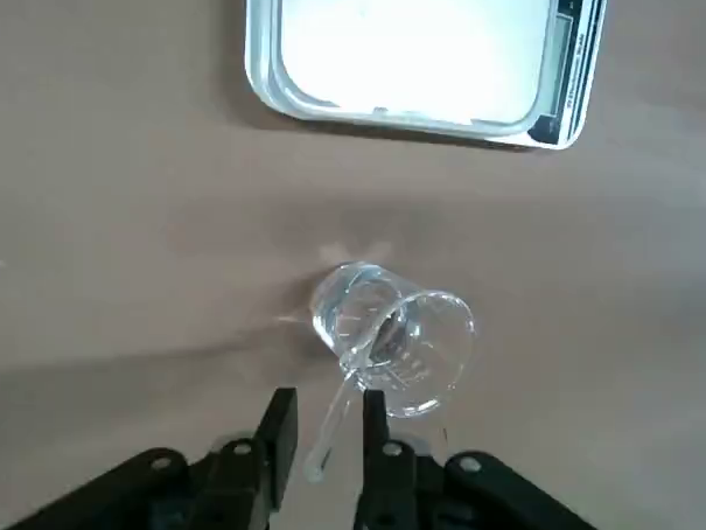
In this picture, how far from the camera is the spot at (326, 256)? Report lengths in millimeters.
about 243 millimeters

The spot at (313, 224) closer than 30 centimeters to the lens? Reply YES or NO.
YES

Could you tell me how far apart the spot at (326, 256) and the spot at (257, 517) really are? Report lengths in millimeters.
about 155 millimeters

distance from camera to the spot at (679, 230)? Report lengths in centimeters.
about 36.7 centimeters

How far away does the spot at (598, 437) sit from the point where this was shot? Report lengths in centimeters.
about 38.2 centimeters

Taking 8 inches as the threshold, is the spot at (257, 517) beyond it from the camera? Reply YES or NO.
NO

